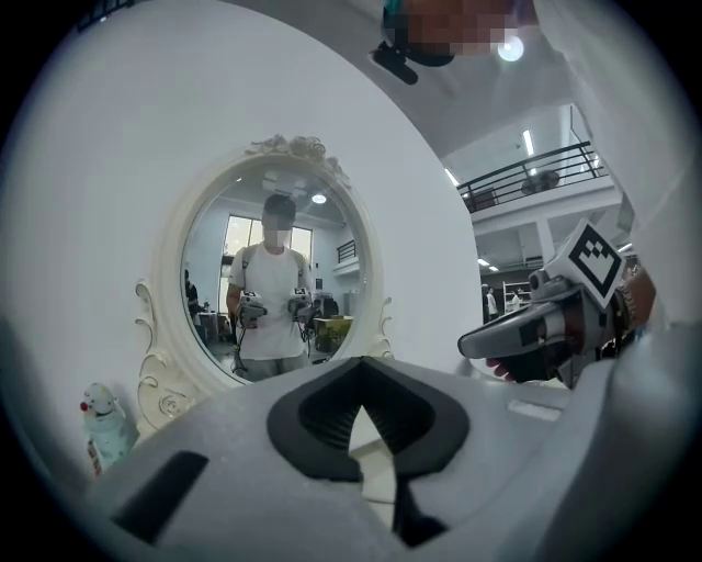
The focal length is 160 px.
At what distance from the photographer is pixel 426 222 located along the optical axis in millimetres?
792

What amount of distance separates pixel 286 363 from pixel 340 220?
42.0cm

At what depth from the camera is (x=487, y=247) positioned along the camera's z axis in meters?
2.955

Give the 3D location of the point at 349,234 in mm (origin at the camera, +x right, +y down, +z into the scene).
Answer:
(-20, -137, 501)

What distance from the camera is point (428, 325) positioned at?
0.692 m

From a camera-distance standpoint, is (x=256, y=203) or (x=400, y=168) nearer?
(x=256, y=203)

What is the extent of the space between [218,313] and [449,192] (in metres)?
1.579

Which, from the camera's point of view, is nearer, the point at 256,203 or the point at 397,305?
the point at 256,203

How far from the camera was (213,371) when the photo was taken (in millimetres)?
242

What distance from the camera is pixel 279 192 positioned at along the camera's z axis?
385mm

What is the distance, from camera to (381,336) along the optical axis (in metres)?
0.474

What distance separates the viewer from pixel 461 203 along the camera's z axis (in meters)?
1.354

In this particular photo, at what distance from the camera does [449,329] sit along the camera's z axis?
2.692ft

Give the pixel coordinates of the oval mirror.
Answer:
(275, 276)

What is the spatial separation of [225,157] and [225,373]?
48.7 cm

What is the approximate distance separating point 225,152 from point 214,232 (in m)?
0.202

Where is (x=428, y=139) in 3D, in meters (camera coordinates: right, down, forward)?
(1.824, -3.499, 3.258)
